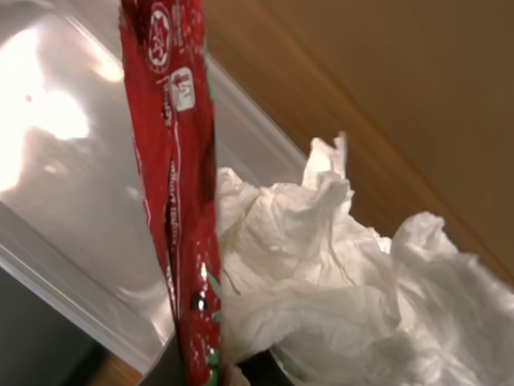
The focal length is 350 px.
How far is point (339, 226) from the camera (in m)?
0.101
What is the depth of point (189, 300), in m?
0.076
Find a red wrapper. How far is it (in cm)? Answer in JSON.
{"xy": [161, 25], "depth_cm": 7.4}
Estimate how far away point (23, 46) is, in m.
0.306
